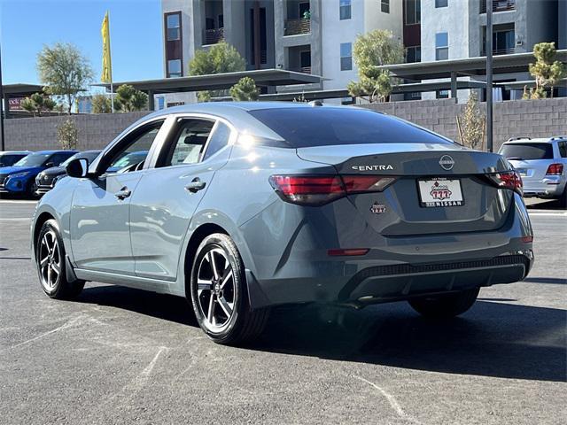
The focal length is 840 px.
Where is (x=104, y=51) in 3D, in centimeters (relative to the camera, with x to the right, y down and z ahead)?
(-1069, -963, 5050)

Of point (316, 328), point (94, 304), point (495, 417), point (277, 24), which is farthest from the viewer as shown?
point (277, 24)

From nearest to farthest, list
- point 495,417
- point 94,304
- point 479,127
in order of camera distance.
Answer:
point 495,417 → point 94,304 → point 479,127

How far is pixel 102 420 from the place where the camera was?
13.2ft

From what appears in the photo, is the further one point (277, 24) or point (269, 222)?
point (277, 24)

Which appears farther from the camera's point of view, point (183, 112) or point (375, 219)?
point (183, 112)

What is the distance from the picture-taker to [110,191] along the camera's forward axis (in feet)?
22.1

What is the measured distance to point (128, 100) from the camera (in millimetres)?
42969

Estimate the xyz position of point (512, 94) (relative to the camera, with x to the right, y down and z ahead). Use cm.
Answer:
(1364, -705, 5025)

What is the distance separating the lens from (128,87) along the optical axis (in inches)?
1700

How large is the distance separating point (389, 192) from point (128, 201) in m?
2.32

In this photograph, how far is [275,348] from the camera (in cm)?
545

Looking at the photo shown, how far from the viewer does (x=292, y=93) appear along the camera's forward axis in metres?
52.8

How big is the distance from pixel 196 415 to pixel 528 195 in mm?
16805

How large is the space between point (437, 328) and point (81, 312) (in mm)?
2891

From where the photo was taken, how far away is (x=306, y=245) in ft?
16.0

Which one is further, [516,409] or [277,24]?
[277,24]

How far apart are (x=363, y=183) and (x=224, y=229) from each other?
1008mm

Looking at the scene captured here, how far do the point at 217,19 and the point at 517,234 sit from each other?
63775mm

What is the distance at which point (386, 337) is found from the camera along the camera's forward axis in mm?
5723

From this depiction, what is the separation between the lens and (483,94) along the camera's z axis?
48906mm

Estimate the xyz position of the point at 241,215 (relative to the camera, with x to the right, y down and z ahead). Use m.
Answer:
(-0.26, 0.02, 5.23)

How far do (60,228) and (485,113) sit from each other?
2345cm
